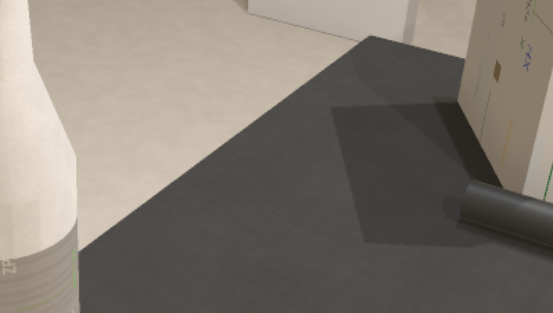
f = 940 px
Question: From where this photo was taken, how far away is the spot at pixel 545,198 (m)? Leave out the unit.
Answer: 0.597

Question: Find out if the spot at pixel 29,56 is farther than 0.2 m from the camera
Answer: yes

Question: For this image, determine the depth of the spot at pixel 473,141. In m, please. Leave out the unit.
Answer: 0.685

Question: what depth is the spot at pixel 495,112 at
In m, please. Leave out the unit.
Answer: 0.651

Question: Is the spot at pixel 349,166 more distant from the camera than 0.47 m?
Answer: yes

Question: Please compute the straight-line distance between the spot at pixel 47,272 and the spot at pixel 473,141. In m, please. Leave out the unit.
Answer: 0.417

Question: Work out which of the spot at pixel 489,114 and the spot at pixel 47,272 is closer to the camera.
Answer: spot at pixel 47,272

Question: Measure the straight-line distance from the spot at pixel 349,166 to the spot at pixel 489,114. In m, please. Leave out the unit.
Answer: 0.106

